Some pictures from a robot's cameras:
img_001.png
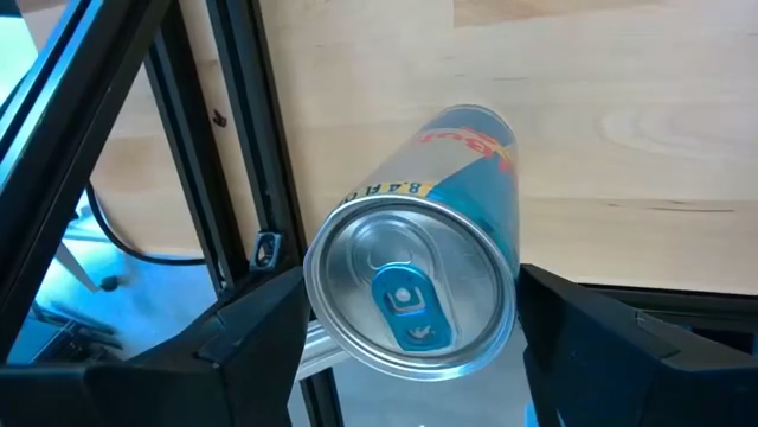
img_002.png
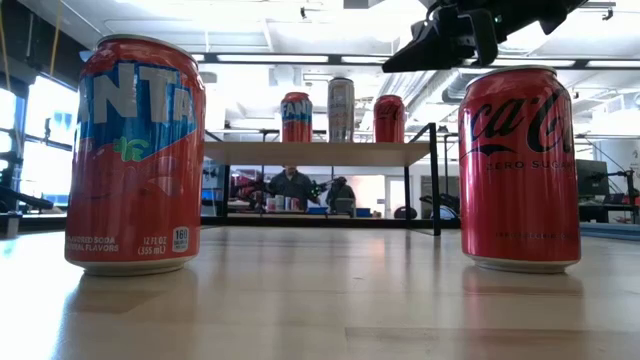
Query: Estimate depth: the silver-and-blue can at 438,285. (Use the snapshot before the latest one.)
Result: Its depth is about 9.8 centimetres.
